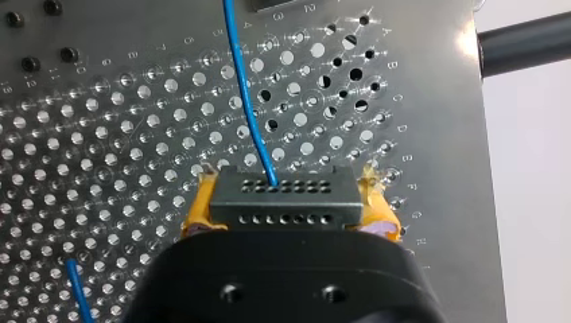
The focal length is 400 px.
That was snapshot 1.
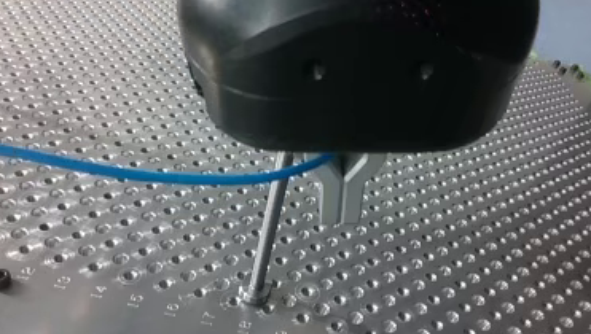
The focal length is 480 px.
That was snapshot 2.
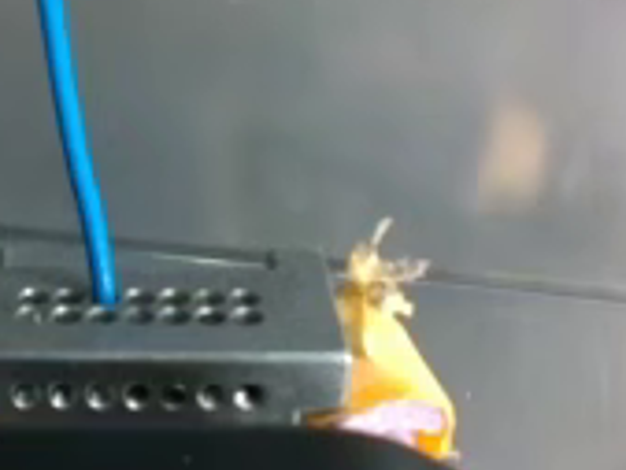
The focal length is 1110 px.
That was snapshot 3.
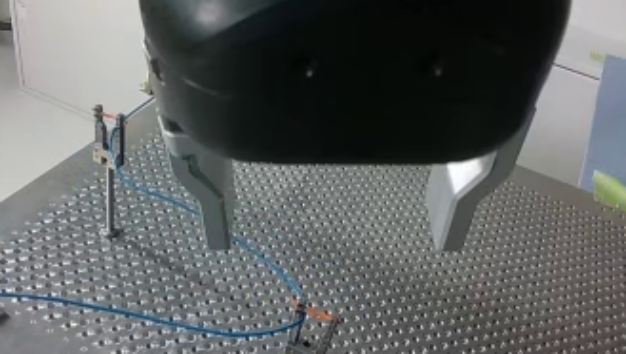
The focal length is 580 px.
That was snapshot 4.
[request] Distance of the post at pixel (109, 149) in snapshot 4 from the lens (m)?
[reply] 0.602
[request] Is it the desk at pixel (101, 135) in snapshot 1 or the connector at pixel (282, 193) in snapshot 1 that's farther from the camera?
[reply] desk
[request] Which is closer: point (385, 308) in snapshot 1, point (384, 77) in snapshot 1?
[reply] point (385, 308) in snapshot 1
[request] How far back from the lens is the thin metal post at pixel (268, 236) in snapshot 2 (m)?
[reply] 0.251
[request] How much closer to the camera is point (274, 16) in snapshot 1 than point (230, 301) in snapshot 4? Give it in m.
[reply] 0.380
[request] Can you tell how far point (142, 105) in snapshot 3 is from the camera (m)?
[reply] 0.274
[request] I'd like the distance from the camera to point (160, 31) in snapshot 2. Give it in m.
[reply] 0.569
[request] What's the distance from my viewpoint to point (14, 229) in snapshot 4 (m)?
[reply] 0.646
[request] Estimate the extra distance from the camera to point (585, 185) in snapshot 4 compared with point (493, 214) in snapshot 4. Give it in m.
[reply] 0.168
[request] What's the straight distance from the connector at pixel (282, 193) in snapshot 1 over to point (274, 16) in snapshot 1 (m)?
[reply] 0.168
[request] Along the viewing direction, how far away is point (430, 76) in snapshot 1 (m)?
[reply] 0.249
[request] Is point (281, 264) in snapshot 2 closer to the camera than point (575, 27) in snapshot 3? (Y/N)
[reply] N
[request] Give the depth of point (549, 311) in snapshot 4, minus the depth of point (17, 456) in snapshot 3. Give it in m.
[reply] 0.651
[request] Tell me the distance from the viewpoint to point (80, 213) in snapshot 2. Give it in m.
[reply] 0.304
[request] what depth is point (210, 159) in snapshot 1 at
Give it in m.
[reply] 0.283
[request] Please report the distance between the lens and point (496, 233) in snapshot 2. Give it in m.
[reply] 0.377
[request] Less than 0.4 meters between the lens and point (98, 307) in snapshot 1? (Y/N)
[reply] Y
